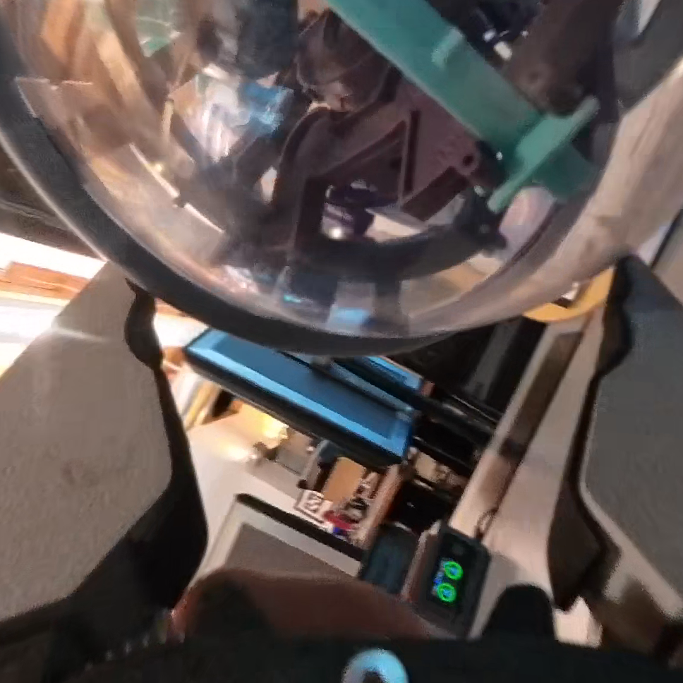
How far from the camera would you say the spot at (x=432, y=602) is (cm)? Answer in JSON.
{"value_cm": 44.6}
depth of the spot at (x=561, y=398)
Use cm. Answer in JSON.
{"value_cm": 49.4}
Distance from camera to the spot at (x=611, y=634): does it exceed 5 cm? Answer in JSON.
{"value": true}
Estimate how far the spot at (x=176, y=131) lies from the spot at (x=561, y=398) in the physical scene. Use cm. Answer in JSON.
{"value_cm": 46.6}
does the spot at (x=176, y=131) sit further than 20 cm away from the lens
Answer in JSON.
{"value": false}
